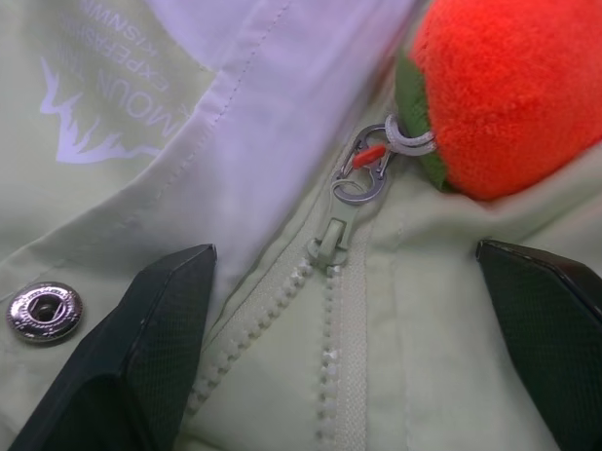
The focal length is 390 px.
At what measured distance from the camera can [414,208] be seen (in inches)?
4.23

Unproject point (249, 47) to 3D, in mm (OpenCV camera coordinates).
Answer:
(-15, -52, 112)

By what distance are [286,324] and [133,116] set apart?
0.075 m

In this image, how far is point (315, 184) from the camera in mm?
112

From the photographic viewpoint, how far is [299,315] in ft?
0.322

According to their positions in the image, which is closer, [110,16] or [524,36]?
[524,36]

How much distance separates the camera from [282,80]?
11.4 centimetres

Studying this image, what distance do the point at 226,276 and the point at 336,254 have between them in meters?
0.030

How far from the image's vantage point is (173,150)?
0.319 feet

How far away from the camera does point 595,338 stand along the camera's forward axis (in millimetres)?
65

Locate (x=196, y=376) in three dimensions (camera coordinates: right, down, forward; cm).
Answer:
(-2.4, 3.5, 8.9)

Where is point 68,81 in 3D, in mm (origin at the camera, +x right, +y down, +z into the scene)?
(-72, -45, 119)

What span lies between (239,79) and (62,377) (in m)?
0.085

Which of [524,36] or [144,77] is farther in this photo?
[144,77]

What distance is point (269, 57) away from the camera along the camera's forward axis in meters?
0.114

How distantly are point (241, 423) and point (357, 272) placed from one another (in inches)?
1.85

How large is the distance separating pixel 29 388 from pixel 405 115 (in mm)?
110

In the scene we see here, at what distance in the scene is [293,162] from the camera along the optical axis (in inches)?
4.35

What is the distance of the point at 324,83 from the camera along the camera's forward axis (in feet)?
0.383
